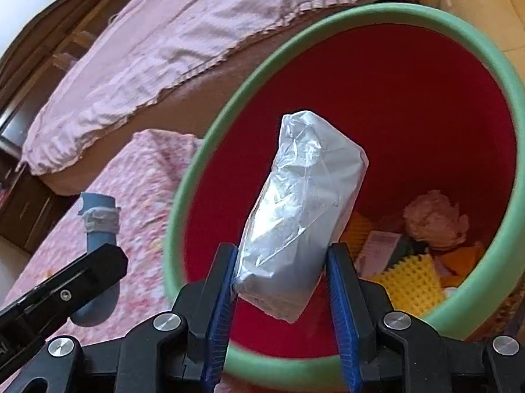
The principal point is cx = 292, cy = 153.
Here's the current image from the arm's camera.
Suppose the camera sits at the origin with axes x right, y down, z forward. Where, in cm, is the silvery plastic packet?
=> (0.6, 1.4, 11.6)
